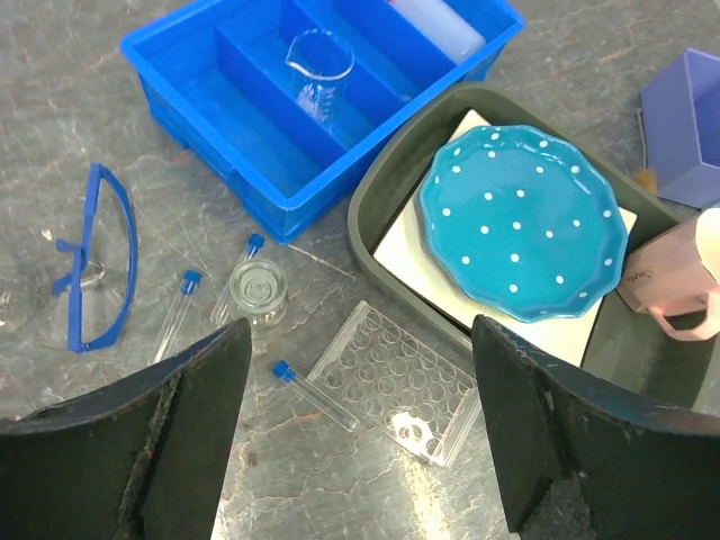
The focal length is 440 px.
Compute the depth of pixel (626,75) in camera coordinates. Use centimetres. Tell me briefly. Measured from the camera, pixel (626,75) is 60 centimetres away.
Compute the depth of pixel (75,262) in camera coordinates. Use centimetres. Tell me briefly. Measured from the camera, pixel (75,262) is 33 centimetres away.
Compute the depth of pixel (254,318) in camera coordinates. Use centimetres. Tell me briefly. Measured from the camera, pixel (254,318) is 34 centimetres away.
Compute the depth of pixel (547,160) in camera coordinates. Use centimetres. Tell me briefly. Measured from the camera, pixel (547,160) is 44 centimetres away.
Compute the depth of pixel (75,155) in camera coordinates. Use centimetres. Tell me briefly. Measured from the camera, pixel (75,155) is 39 centimetres away.
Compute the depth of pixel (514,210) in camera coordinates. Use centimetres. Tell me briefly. Measured from the camera, pixel (514,210) is 41 centimetres away.
